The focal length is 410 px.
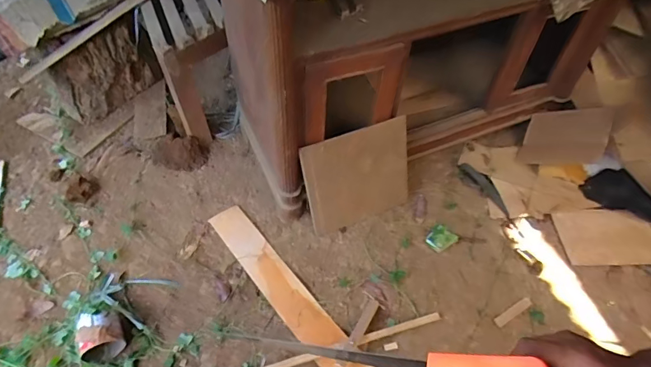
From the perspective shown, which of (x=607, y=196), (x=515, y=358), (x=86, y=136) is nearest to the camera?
(x=515, y=358)

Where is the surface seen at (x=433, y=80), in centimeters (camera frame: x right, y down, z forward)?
(40.4, -38.3, 153.5)

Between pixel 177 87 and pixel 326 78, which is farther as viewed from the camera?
pixel 177 87

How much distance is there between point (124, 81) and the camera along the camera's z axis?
1649 mm

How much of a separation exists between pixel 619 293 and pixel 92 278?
1.573 meters

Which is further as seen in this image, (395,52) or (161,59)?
(161,59)

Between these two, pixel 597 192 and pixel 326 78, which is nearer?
pixel 326 78

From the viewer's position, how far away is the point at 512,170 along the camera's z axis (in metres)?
1.503

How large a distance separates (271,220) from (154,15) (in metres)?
0.781

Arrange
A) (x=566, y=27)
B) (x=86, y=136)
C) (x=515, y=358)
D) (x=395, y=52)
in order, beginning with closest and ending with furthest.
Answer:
1. (x=515, y=358)
2. (x=395, y=52)
3. (x=566, y=27)
4. (x=86, y=136)

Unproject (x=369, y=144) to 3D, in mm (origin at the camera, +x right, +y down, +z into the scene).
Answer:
(130, -115, 1218)

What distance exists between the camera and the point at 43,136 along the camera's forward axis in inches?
64.20

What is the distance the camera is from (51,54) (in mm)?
1443

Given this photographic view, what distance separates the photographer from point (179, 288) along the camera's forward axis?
4.102 ft

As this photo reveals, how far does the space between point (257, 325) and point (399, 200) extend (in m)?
0.606

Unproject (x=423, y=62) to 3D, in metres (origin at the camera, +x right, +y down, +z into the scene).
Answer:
(0.355, -0.437, 1.485)

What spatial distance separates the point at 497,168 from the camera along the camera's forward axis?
151.4 cm

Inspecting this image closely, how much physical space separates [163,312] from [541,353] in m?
1.097

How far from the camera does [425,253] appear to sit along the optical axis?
130.2 cm

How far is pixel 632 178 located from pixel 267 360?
4.330 feet

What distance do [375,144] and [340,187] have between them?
0.561 ft

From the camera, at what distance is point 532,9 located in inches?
45.55

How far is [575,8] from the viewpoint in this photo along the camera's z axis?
1144 millimetres
